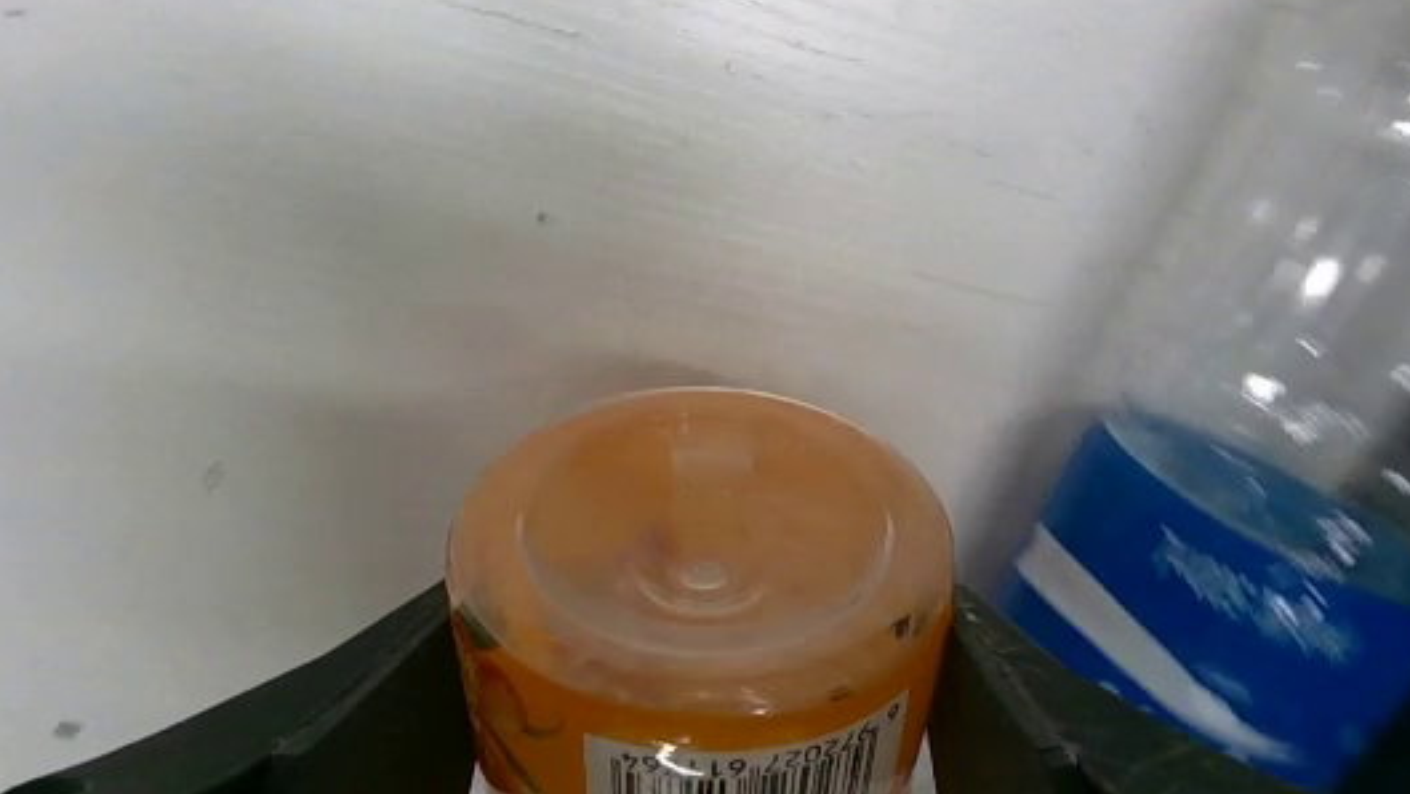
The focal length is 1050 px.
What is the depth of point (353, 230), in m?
0.17
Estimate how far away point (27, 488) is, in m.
0.18
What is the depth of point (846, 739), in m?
0.12
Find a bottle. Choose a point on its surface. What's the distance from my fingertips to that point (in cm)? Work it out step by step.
Where the fingertips would meet: at (704, 605), depth ≈ 14.9 cm
Bottle: at (699, 576), depth ≈ 12.5 cm
Ahead = object depth - fingertip depth = 12.5 - 14.9 = -2.4 cm
Right of the fingertips ≈ 0.0 cm
Down from the fingertips ≈ -0.6 cm
Distance = sqrt(ahead^2 + right^2 + down^2) = sqrt((-2.4)^2 + 0.0^2 + (-0.6)^2) = 2.5 cm
